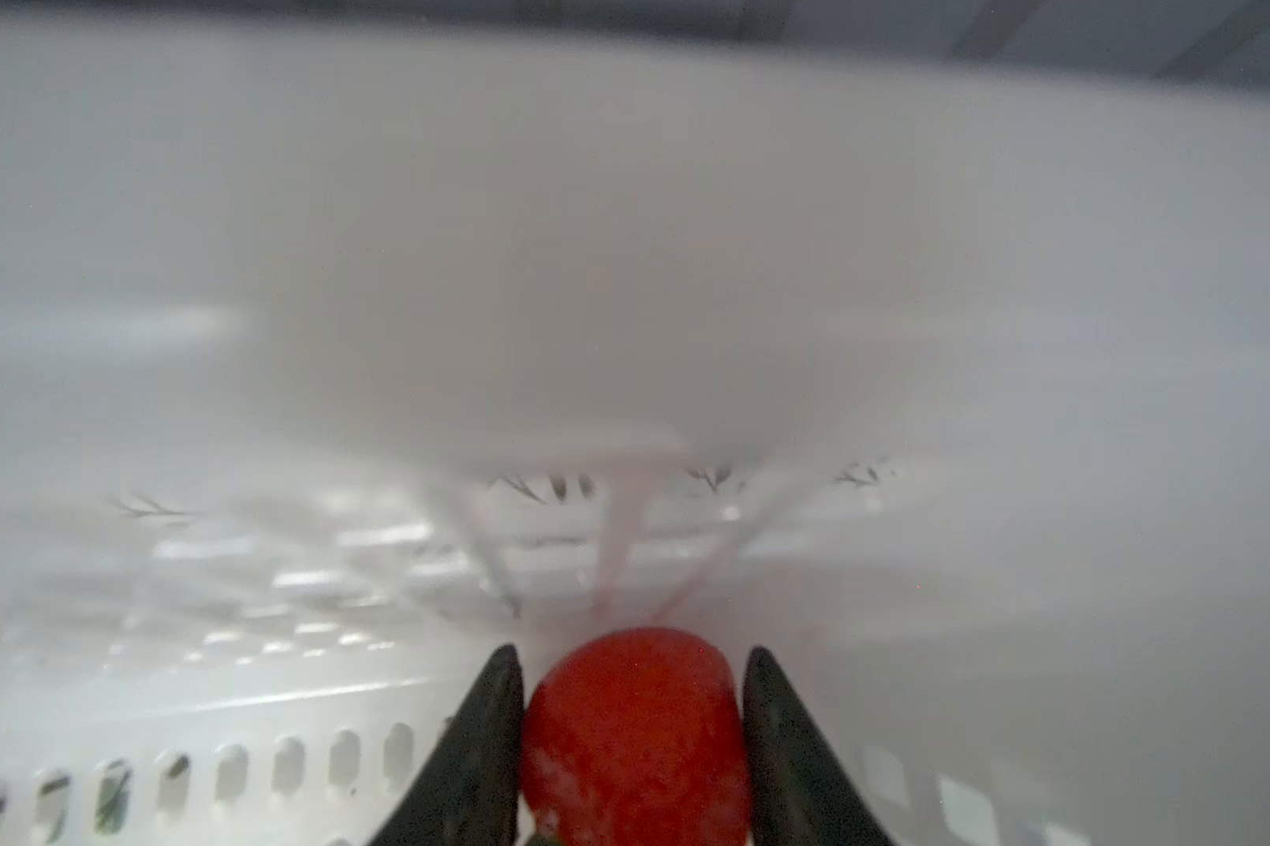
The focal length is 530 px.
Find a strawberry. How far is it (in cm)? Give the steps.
Pixel: (633, 749)
Edges: (522, 743), (744, 743)
Size in the image = 744 - 522 = 222 px
True size: about 3.3 cm
Depth = focal length * true size / size in the image = 530 * 3.3 / 222 = 7.9 cm
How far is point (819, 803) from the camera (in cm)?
6.3
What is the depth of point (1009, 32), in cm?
12.6
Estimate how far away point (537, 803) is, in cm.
7.3
